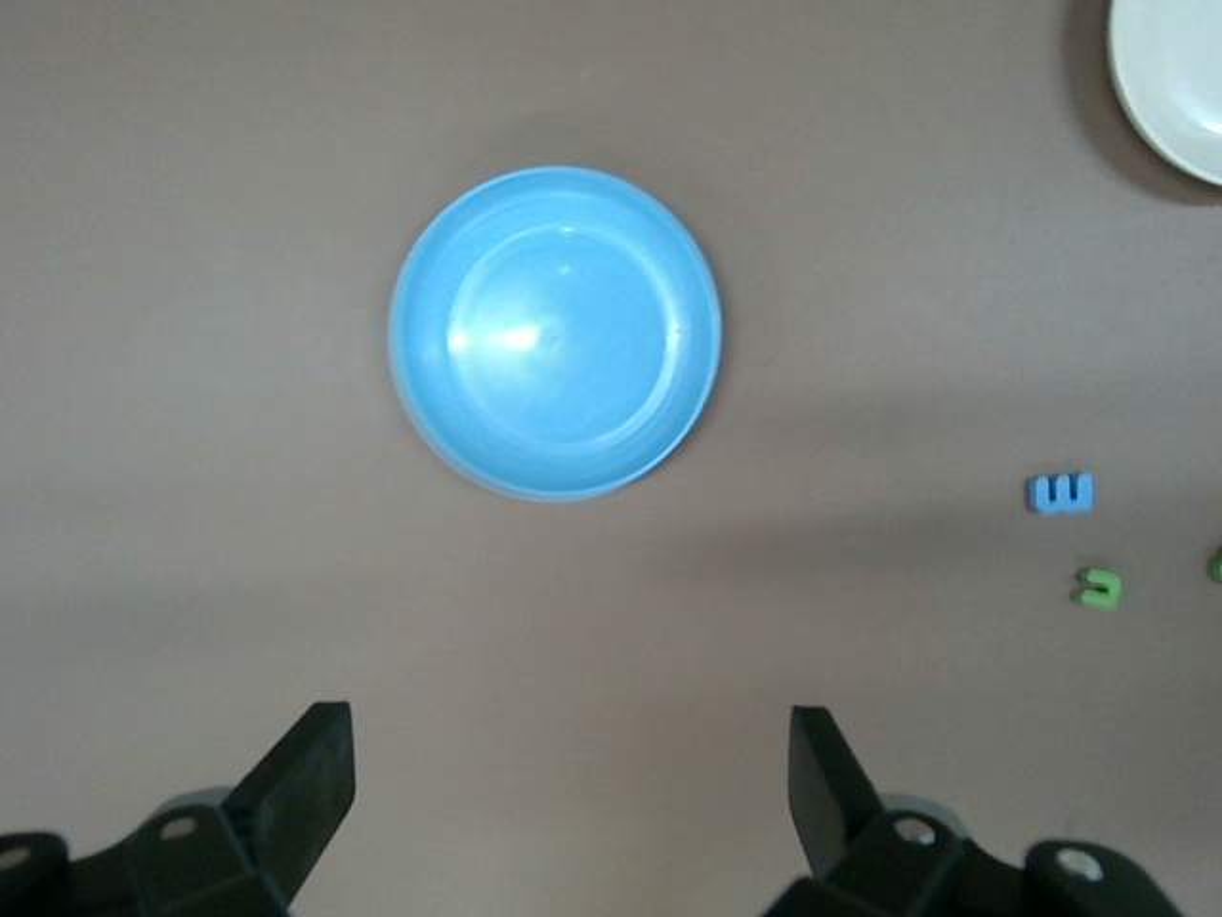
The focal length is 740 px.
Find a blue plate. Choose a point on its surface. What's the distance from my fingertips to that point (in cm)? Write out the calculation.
Where the fingertips would meet: at (570, 746), depth: about 16.4 cm
Blue plate: at (558, 316), depth: about 46.7 cm
Ahead = object depth - fingertip depth = 46.7 - 16.4 = 30.3 cm
Right of the fingertips: about -2.7 cm
Down from the fingertips: about -15.7 cm
Straight-line distance = sqrt(ahead^2 + right^2 + down^2) = sqrt(30.3^2 + (-2.7)^2 + (-15.7)^2) = 34.2 cm
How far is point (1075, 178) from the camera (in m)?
0.46
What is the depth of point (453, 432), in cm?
46.8
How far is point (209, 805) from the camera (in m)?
0.11
